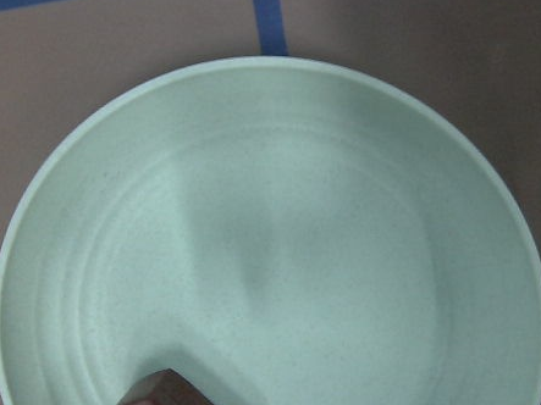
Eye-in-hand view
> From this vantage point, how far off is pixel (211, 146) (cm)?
approx. 22cm
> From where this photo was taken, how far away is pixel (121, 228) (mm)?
approx. 224mm
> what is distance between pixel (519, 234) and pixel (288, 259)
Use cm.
approx. 9cm
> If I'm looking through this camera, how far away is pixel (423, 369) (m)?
approx. 0.22m
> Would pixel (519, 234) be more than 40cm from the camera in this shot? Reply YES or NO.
NO
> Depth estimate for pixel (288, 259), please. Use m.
approx. 0.22m
